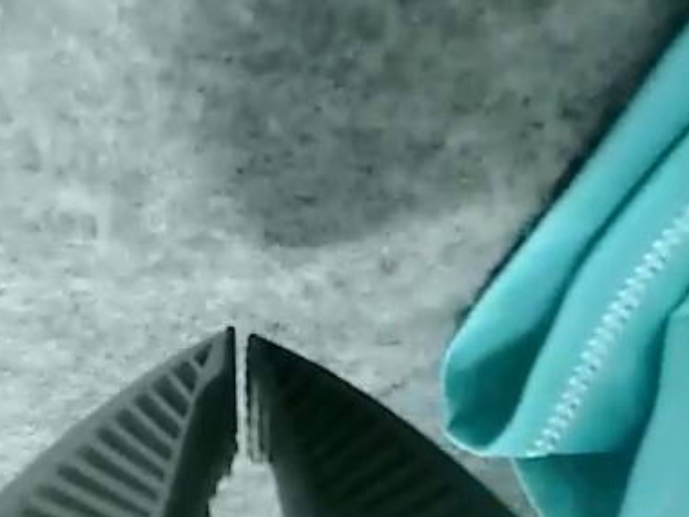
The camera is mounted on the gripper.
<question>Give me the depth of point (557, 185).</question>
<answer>12.7cm</answer>
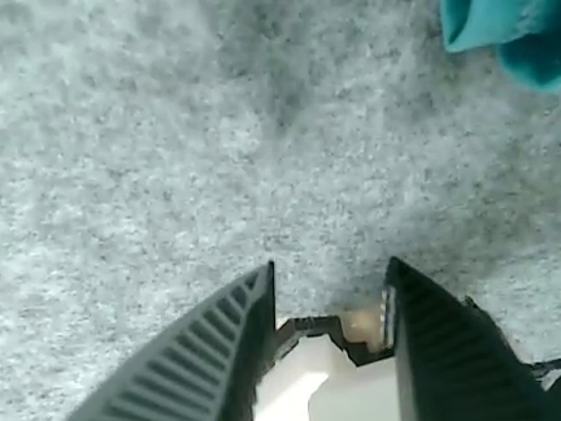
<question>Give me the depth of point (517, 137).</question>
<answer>14.7cm</answer>
